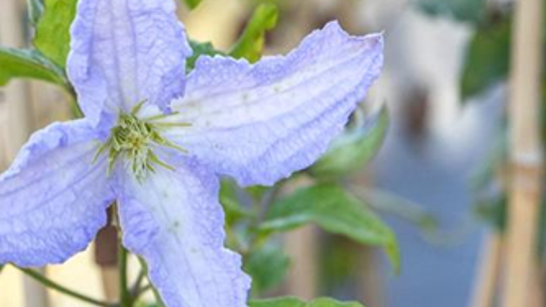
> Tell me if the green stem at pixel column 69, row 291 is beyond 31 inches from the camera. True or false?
False
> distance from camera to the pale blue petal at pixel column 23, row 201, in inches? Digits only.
15.8
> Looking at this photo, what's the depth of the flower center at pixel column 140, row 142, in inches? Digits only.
16.4
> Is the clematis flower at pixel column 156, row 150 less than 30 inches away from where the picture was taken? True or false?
True
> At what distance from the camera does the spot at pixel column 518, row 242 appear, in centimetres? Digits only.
60.0
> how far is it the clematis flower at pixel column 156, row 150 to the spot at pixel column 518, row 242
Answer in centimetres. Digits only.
20.6
